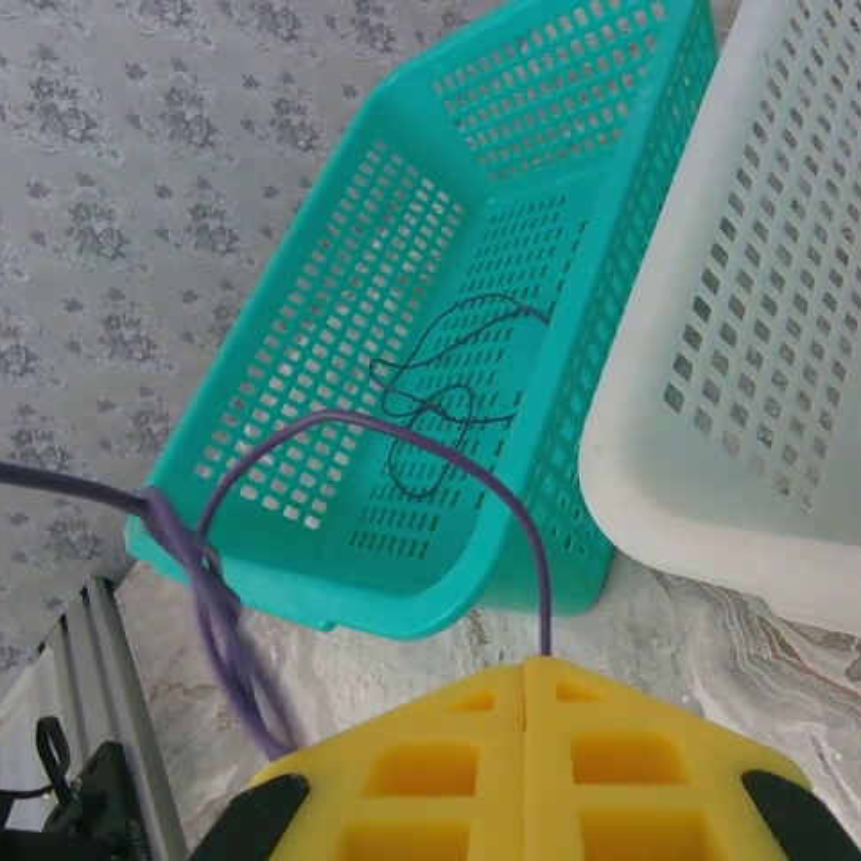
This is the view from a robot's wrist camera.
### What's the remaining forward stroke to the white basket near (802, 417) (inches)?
approx. 5.7 in

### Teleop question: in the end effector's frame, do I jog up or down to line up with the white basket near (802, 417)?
down

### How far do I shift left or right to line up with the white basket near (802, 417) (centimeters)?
9.6 cm to the right

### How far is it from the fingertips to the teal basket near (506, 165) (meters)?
approx. 0.443 m

